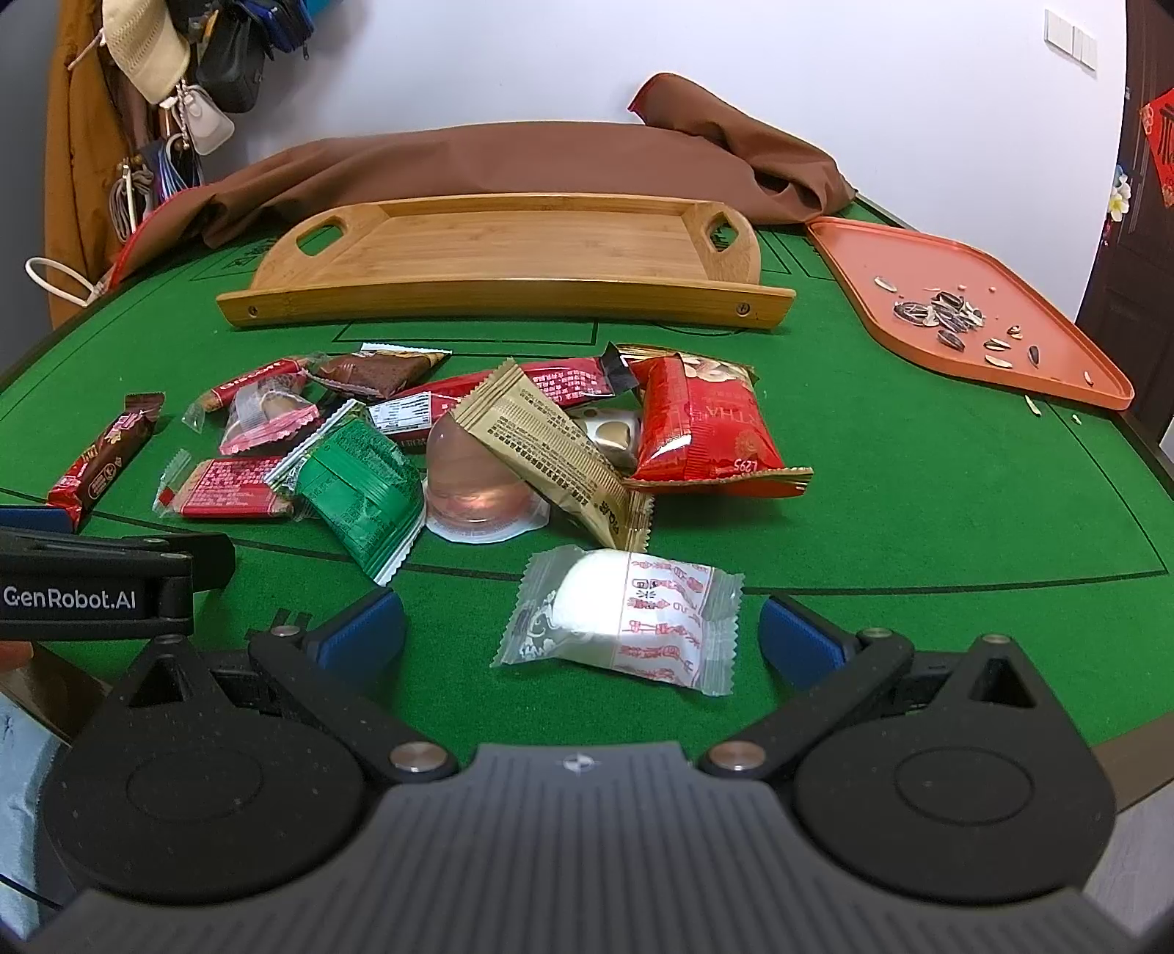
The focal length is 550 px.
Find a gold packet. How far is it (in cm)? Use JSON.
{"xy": [558, 452], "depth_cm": 17.7}
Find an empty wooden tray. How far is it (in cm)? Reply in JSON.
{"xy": [514, 250], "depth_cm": 39.1}
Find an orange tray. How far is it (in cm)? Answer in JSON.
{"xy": [962, 301], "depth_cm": 34.3}
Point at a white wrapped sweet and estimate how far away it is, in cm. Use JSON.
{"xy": [624, 613], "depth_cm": 13.7}
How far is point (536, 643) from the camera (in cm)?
13.5
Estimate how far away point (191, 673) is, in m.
0.064
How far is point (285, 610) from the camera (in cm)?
15.4
